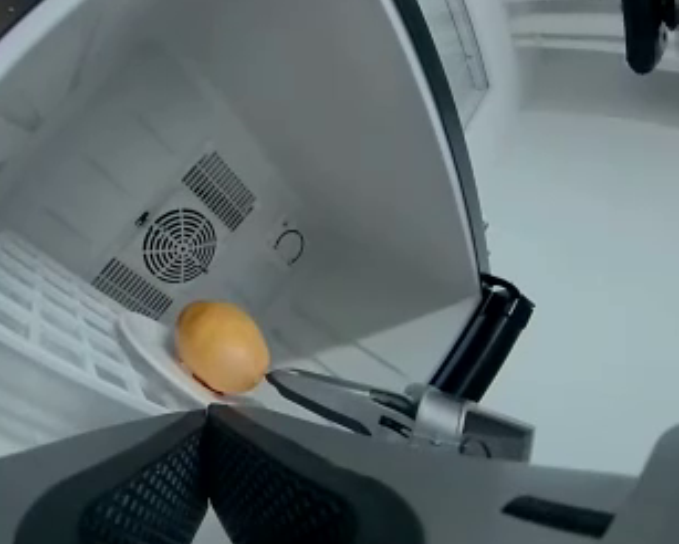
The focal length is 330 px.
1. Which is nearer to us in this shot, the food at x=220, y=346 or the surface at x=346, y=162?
The food at x=220, y=346
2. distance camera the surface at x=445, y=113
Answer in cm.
19.7 cm
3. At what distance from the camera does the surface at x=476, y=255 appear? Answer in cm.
30.1 cm
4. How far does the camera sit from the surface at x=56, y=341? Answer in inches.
5.0 in
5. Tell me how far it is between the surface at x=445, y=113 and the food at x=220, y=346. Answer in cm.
22.0 cm
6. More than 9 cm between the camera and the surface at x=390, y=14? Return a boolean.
True
